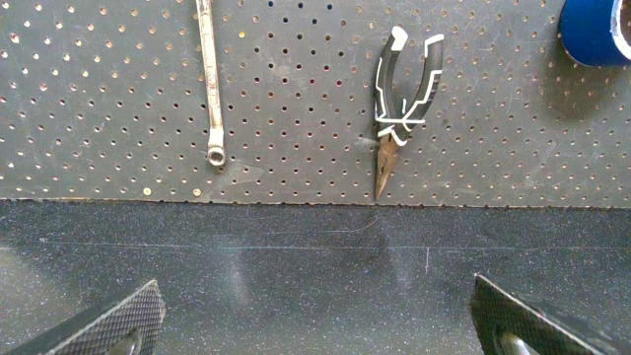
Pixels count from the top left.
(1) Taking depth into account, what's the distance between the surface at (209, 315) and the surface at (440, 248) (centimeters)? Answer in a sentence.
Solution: The straight-line distance between the surface at (209, 315) and the surface at (440, 248) is 21.9 cm.
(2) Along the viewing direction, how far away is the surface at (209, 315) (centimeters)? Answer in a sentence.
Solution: Looking through the camera, the surface at (209, 315) is about 24.1 cm away.
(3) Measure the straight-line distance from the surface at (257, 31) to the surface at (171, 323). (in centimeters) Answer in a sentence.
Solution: The segment joining the surface at (257, 31) and the surface at (171, 323) has a length of 24.9 cm.
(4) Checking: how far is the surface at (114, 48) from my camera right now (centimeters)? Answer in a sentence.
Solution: The distance between the lens and the surface at (114, 48) is 28.2 cm.
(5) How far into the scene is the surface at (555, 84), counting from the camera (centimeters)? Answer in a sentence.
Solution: Seen from the camera, the surface at (555, 84) lies at a depth of 31.5 cm.
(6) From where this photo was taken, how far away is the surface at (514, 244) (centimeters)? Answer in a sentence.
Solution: The surface at (514, 244) sits 32.3 cm from the camera.
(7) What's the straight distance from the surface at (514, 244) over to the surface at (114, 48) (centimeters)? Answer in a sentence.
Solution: A straight line from the surface at (514, 244) to the surface at (114, 48) would be 42.5 cm long.
